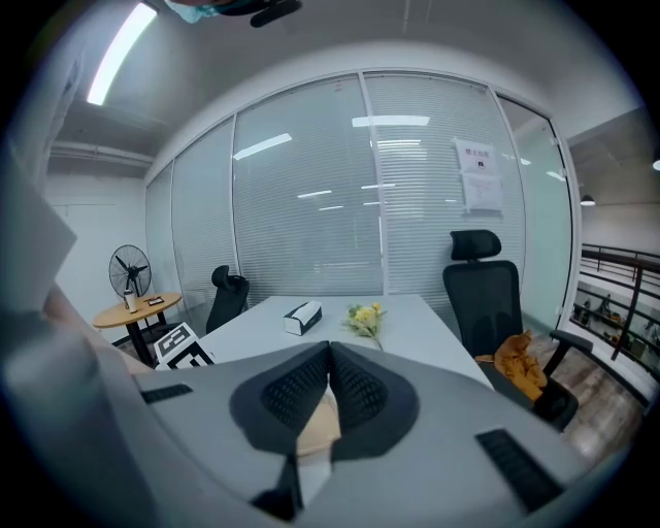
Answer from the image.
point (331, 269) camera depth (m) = 0.97
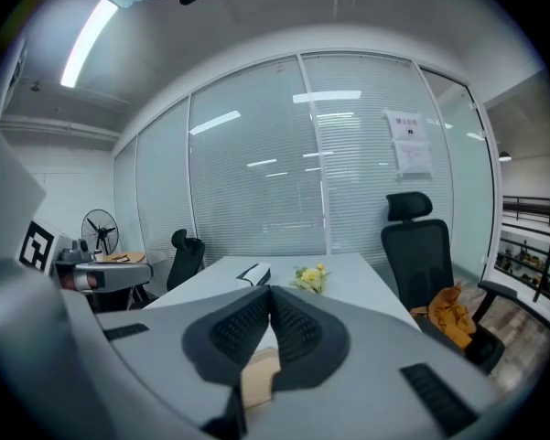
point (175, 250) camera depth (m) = 1.23
